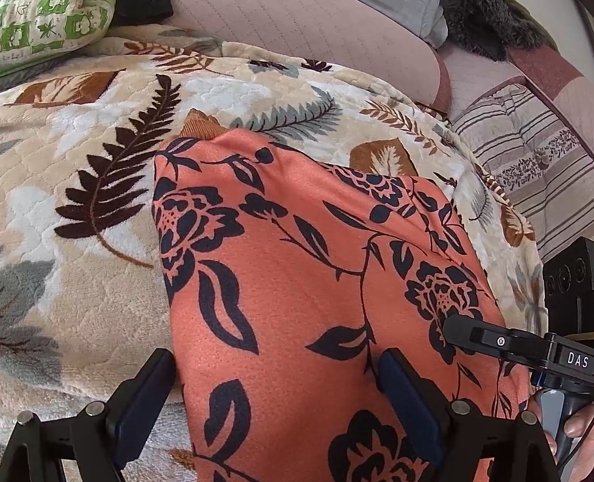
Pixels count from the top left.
Let me check the distance from the leaf-patterned blanket located at (52, 201) to pixel (389, 200).
24.2 cm
Report the point-to-point distance between pixel (133, 265) and pixel (96, 303).
3.1 cm
I want to know how far pixel (252, 297) is from pixel (437, 120).
70.1 cm
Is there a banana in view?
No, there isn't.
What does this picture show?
Gripper jaws are held around a coral-colored cloth item with dark flowers, which lies on a cream cover with a leaf pattern.
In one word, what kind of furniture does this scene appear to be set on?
Sofa
How far off is the leaf-patterned blanket located at (52, 201) from whoever took this picture?
12.9 cm
